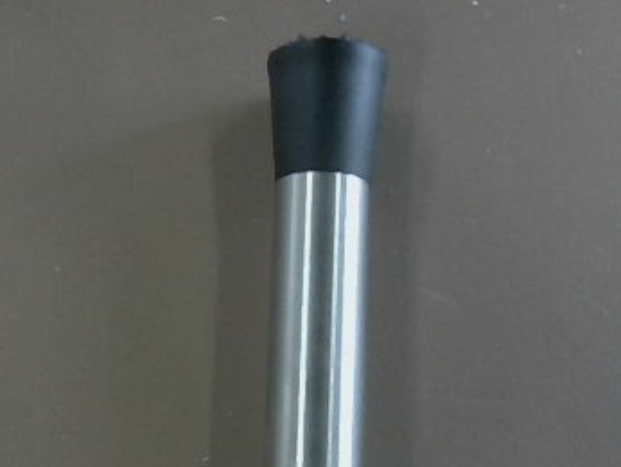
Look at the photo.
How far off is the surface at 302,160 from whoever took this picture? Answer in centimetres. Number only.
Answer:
21.8
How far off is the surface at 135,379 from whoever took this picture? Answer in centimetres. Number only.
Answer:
22.0
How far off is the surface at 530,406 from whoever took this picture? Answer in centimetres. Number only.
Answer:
22.6
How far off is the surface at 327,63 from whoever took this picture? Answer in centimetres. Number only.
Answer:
22.0
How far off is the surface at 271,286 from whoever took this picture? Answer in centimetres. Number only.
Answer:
21.9
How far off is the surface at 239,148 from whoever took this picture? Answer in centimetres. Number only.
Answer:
23.8
